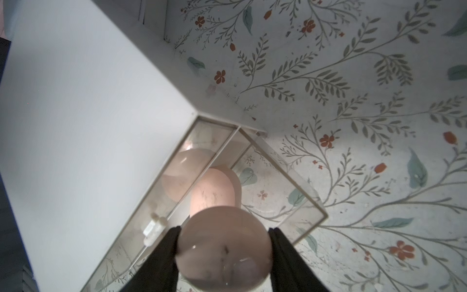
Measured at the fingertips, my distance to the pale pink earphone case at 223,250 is 2.3 cm.
